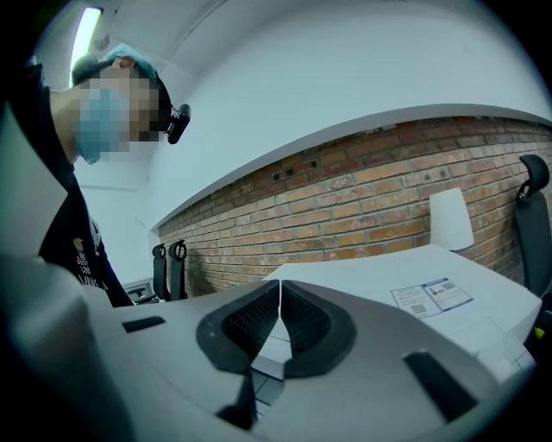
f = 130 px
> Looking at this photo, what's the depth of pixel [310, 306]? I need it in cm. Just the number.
7.2
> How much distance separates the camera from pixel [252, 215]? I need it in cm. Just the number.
72.1
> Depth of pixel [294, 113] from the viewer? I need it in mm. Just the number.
434
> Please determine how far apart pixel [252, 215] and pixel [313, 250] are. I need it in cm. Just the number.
37.9
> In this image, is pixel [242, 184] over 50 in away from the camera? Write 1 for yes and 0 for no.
0
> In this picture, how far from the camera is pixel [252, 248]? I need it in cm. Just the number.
72.4
